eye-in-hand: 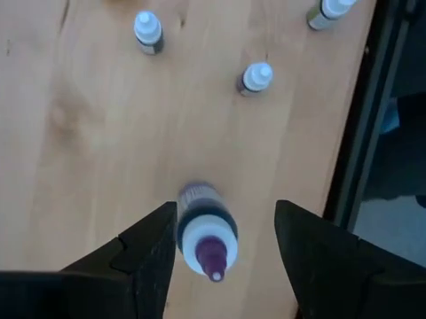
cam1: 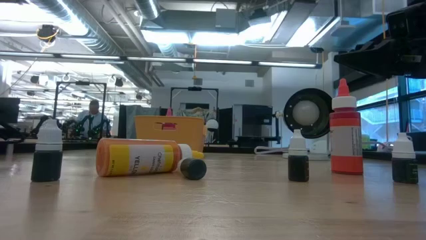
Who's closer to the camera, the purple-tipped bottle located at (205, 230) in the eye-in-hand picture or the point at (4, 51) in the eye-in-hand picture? the purple-tipped bottle located at (205, 230) in the eye-in-hand picture
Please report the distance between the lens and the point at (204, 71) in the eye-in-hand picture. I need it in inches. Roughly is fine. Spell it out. nine inches
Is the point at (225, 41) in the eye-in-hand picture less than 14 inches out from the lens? yes
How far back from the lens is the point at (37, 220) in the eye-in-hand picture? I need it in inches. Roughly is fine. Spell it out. nine inches
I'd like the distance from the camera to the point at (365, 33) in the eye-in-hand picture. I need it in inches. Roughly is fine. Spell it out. ten inches
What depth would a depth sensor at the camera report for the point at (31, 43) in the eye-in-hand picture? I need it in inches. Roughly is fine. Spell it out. nine inches
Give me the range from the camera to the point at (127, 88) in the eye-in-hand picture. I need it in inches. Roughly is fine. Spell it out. nine inches
